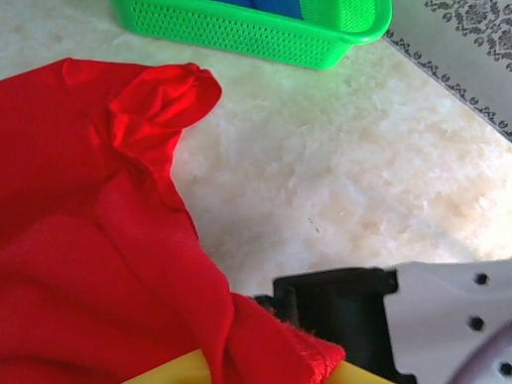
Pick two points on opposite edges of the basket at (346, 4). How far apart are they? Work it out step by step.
Physical span: about 33.5 cm
Opposite edges: (119, 19), (390, 19)
Span in the image = 390 - 119 = 271 px
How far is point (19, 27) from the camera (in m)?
0.483
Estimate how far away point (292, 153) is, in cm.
49.0
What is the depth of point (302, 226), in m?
0.454
